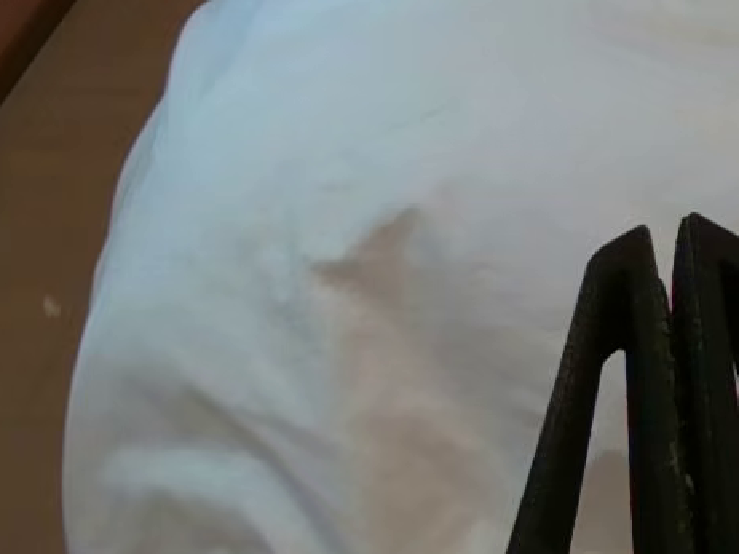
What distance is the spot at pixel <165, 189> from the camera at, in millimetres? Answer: 543 millimetres.
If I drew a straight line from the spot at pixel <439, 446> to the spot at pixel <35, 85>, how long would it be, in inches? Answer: 52.1 inches.
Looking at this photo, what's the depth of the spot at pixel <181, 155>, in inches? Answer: 21.5 inches.
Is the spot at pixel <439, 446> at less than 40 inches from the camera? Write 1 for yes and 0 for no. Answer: 1
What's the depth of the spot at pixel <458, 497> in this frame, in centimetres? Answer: 46.8 centimetres.
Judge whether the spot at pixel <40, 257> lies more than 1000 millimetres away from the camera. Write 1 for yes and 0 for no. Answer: 1
